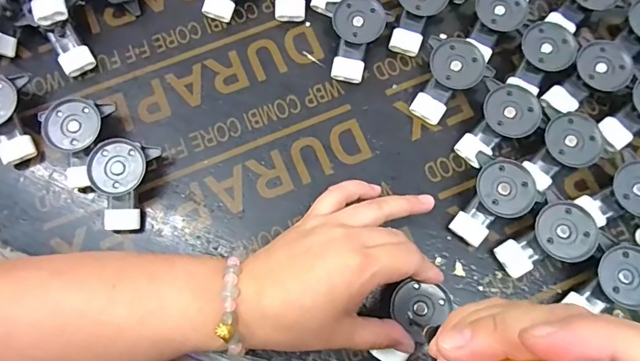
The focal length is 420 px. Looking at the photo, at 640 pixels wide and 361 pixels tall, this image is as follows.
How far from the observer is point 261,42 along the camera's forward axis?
373 millimetres

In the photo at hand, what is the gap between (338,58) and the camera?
0.36 meters

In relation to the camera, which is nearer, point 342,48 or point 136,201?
point 136,201

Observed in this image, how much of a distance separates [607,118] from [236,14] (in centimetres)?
32.5

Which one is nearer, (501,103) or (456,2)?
(501,103)

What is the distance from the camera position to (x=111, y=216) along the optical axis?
314mm

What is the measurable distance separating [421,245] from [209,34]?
0.26 meters

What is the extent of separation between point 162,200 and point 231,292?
11.7cm

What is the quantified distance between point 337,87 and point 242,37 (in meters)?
0.10

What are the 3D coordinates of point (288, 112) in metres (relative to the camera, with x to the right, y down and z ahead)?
(-0.028, -0.057, 0.360)

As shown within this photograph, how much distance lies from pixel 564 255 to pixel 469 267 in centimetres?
6.5

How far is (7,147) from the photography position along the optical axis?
0.32 metres

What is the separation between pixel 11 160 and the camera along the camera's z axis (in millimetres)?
321

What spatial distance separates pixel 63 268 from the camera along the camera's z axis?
0.26 meters

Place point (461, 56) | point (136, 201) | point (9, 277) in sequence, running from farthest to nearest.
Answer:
1. point (461, 56)
2. point (136, 201)
3. point (9, 277)

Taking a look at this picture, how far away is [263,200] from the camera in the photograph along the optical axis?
1.114 ft

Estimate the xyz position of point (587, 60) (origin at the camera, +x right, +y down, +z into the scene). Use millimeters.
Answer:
(215, -97, 360)

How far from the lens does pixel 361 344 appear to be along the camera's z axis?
27.8 cm

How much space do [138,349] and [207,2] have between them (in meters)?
0.28

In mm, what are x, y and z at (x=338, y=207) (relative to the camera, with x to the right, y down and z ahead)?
(13, 19, 305)

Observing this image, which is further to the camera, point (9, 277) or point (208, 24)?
point (208, 24)

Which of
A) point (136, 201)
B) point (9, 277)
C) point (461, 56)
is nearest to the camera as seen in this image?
point (9, 277)

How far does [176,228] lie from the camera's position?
328mm
